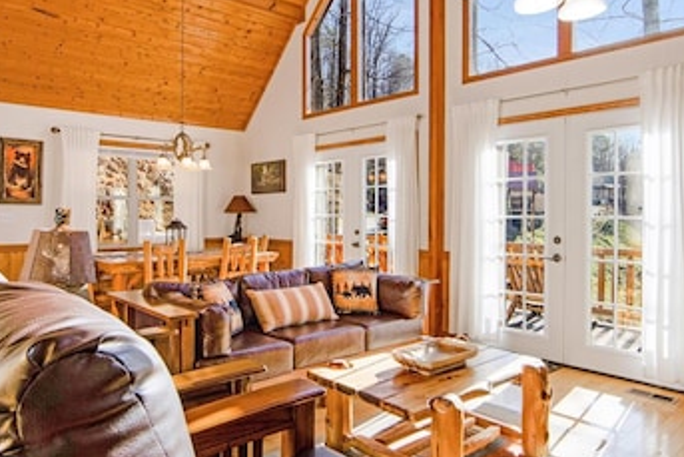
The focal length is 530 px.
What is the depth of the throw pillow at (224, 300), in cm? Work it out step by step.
Edges: (205, 282), (242, 330)
True span ≈ 36.7 cm
Apparent span = √((242 - 205)² + (330 - 282)²) = 61 px
Depth = focal length × true span / apparent span = 530 × 36.7 / 61 = 318.9 cm
